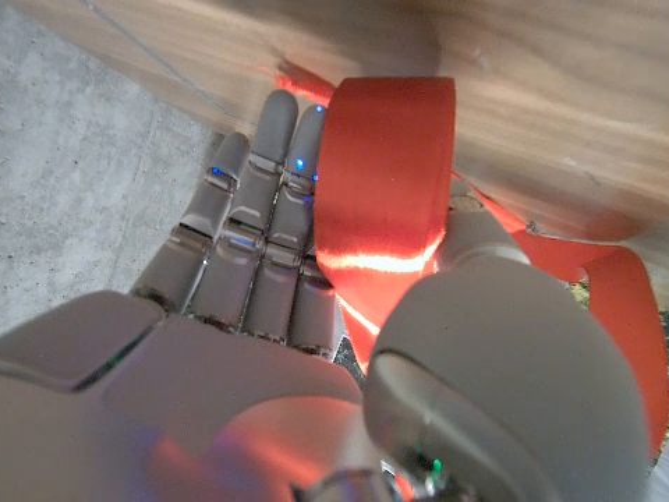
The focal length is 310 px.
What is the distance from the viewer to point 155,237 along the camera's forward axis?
70.2cm

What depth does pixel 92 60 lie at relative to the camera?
450mm

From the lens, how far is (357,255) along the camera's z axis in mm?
104

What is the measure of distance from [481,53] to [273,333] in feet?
0.406

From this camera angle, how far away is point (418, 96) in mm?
97

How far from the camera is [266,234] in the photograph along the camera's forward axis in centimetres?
11.5

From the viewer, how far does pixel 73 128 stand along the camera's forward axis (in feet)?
1.496

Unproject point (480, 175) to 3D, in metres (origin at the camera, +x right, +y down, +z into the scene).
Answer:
(0.117, -0.057, 0.266)

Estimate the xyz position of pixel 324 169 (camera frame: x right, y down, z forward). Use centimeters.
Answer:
(-0.4, -2.4, 10.2)

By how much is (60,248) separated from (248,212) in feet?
1.926

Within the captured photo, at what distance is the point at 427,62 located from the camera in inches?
5.67

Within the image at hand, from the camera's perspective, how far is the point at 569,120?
5.78 inches

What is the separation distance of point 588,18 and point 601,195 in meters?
0.152

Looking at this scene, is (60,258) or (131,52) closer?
(131,52)

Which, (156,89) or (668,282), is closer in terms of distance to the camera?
(668,282)

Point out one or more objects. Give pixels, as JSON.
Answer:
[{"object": "band", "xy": [386, 176]}]

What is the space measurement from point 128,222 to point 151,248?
0.100 m

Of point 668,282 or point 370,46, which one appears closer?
point 370,46
